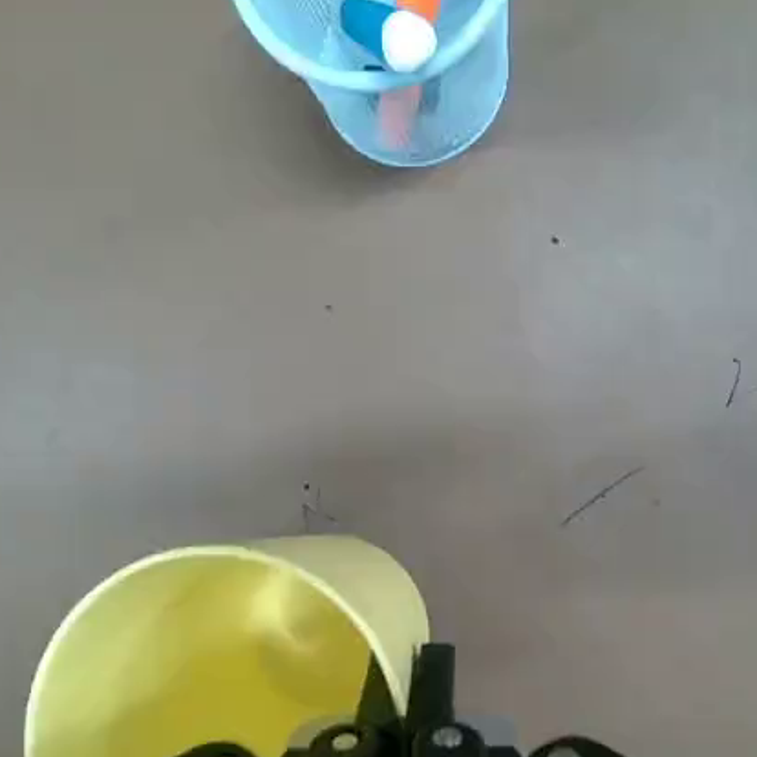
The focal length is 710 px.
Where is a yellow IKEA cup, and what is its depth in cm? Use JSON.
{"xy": [196, 646], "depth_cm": 18.4}
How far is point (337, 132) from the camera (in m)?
0.306
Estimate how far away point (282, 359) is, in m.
0.318
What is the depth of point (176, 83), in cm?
31.0
